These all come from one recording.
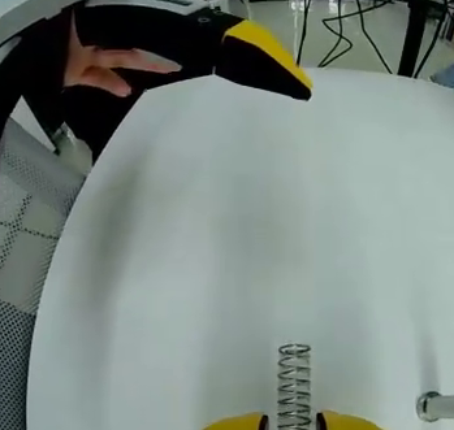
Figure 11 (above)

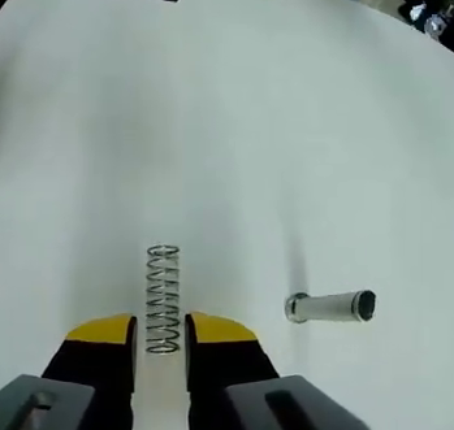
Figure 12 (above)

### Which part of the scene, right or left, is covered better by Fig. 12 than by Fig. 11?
right

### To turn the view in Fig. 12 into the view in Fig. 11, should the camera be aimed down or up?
up

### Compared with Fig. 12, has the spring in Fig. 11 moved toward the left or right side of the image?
right

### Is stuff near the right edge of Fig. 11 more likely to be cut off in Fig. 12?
no

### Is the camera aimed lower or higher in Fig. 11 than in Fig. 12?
higher

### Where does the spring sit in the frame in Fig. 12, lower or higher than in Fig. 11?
higher

